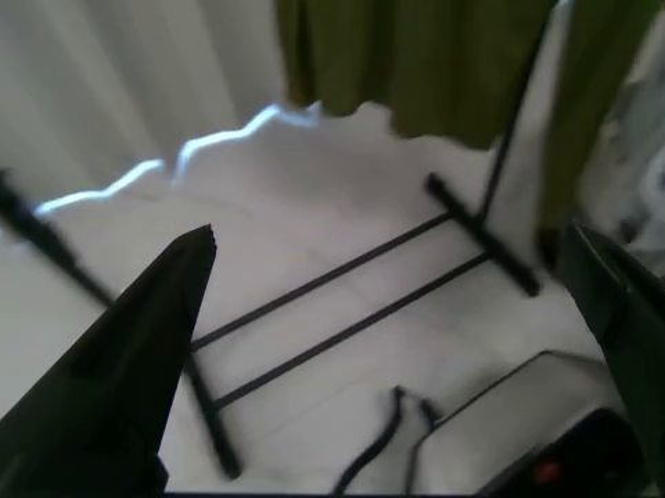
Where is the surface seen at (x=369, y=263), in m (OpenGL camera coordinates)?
(0.087, -0.034, -1.058)

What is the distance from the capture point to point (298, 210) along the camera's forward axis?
1168mm

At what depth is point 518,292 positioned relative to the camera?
0.985 meters

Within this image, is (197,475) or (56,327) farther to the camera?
(56,327)

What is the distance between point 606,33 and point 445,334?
2.070 ft

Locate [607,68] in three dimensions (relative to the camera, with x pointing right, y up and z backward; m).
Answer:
(0.310, 0.204, -0.493)

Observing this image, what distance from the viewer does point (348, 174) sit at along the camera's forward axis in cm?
122.7

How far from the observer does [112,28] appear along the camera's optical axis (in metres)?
0.990

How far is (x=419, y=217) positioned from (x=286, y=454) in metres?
0.621

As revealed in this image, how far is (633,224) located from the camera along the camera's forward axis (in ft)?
1.955

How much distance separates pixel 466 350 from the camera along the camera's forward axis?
0.922 metres

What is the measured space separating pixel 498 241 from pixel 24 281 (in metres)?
1.129

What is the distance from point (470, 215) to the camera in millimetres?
1080

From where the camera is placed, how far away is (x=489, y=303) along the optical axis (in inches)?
38.45

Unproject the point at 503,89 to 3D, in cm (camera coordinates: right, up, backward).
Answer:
(22.3, 20.8, -57.8)

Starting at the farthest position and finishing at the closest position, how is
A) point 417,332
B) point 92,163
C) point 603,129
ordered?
point 92,163 → point 417,332 → point 603,129

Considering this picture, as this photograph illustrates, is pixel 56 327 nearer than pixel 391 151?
Yes

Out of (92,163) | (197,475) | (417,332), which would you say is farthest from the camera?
(92,163)

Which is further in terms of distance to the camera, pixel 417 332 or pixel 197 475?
pixel 417 332

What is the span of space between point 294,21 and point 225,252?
2.062 ft

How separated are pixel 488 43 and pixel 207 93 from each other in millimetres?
868

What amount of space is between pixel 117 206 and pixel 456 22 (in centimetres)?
100.2

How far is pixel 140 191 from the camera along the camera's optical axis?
1.245 meters
